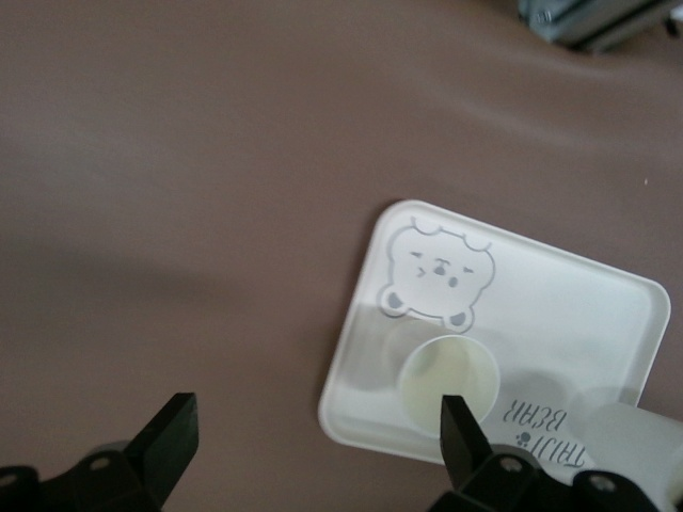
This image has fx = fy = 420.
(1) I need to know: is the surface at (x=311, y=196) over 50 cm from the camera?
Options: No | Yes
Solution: No
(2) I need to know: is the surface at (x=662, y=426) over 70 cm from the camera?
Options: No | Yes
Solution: No
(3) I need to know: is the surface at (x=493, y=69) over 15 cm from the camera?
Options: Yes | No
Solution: Yes
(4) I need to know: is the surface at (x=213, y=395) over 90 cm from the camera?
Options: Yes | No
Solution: No
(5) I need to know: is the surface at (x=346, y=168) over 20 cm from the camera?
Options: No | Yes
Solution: Yes
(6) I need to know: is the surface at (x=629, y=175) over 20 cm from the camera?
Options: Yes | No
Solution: Yes
